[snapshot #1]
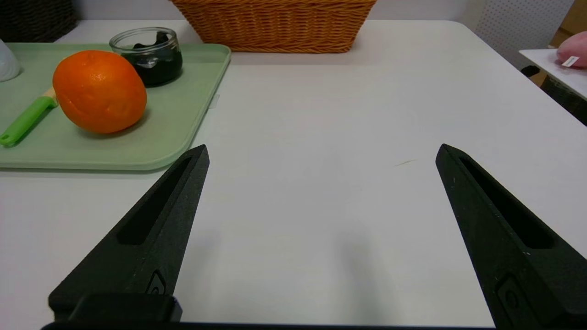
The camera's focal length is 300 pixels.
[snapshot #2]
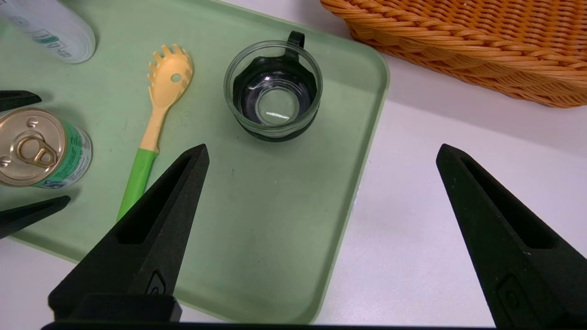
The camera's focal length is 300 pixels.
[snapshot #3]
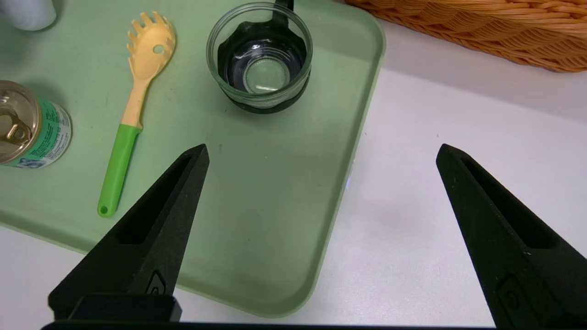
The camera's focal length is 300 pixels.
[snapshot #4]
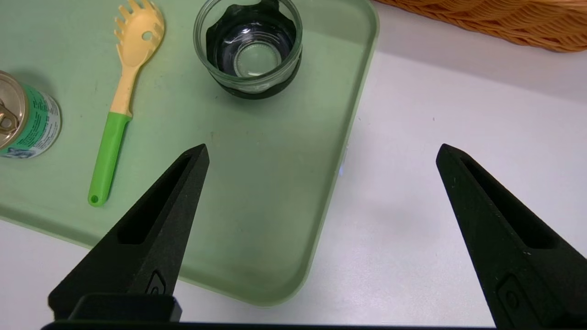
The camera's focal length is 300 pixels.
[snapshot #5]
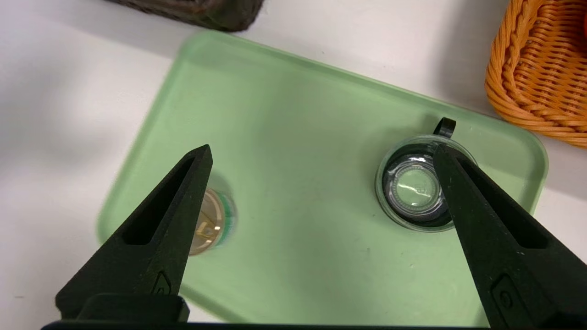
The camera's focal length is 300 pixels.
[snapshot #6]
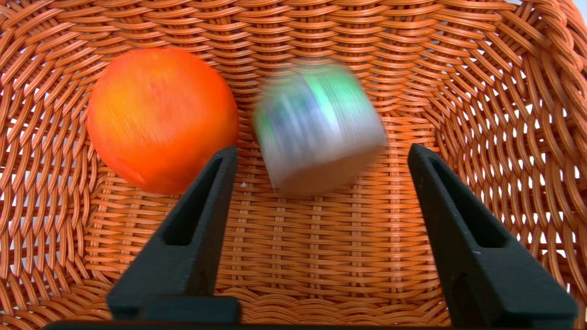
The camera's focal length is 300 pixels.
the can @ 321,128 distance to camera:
0.151 m
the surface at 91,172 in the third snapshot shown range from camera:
0.250 m
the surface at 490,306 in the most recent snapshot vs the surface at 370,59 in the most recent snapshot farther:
the surface at 370,59 in the most recent snapshot
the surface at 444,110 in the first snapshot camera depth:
0.323 m
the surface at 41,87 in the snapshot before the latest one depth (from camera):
0.378 m
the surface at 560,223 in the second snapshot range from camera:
0.260 m
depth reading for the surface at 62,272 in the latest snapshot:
0.175 m
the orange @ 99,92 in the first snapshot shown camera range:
0.253 m
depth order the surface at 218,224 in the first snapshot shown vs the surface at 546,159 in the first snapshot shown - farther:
the surface at 546,159 in the first snapshot shown
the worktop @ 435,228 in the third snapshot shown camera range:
0.243 m
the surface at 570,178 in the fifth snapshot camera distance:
0.254 m
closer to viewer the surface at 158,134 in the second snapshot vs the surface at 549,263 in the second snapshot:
the surface at 549,263 in the second snapshot
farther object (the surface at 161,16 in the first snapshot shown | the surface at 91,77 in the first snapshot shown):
the surface at 161,16 in the first snapshot shown
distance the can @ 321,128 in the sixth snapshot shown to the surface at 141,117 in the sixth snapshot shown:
0.086 m
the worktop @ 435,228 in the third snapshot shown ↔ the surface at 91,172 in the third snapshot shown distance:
0.293 m
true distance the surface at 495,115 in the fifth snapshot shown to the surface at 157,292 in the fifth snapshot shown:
0.306 m
